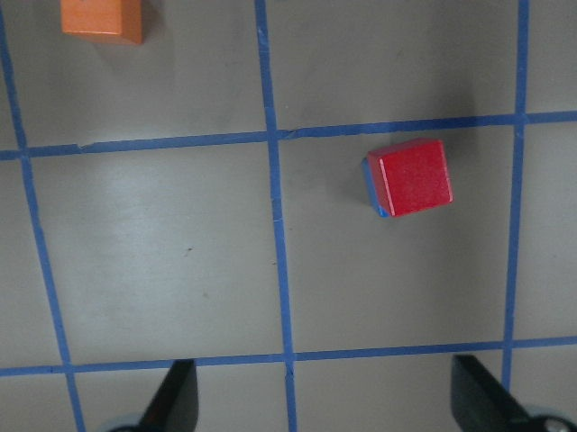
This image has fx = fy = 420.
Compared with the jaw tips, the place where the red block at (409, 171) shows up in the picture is higher.
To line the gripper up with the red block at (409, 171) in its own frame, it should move 8.0cm to the right and 7.4cm up.
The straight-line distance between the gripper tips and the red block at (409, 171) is 20.4cm.
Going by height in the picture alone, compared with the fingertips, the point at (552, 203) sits higher.
